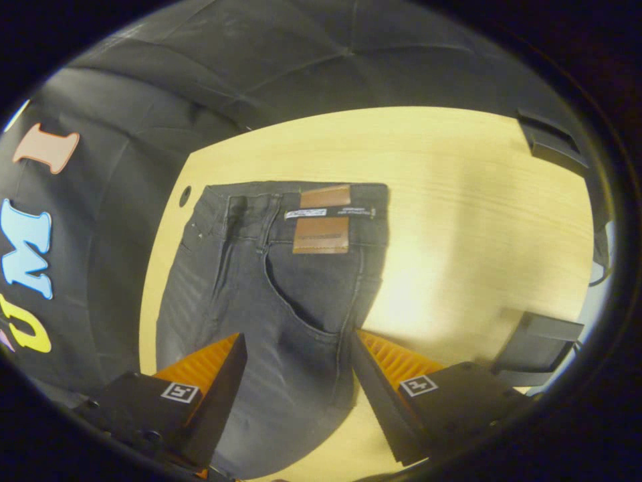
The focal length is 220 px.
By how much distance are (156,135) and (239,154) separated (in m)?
0.45

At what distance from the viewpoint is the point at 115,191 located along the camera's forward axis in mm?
399

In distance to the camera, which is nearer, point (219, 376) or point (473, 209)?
point (219, 376)

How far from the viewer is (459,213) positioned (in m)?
0.15

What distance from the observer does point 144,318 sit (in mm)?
383

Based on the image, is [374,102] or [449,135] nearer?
[449,135]

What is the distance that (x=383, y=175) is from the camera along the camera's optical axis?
0.19 m

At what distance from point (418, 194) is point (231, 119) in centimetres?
69.8

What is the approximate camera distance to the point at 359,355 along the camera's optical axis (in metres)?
0.12

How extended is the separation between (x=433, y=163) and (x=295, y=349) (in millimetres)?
225

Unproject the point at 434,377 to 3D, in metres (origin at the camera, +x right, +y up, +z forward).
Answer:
(0.056, -0.070, 0.069)

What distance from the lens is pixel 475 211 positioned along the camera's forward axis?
140 mm

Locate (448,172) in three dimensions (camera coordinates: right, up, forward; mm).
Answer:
(117, 70, 160)

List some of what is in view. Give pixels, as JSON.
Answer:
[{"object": "waist", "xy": [266, 197]}, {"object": "dark stand", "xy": [537, 341]}, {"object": "black box", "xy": [554, 144]}]

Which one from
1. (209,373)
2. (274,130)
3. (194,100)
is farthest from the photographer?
(194,100)

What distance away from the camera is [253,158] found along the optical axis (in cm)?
30.4

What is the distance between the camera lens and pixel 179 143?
1.732 ft

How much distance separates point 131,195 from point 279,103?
54.3cm
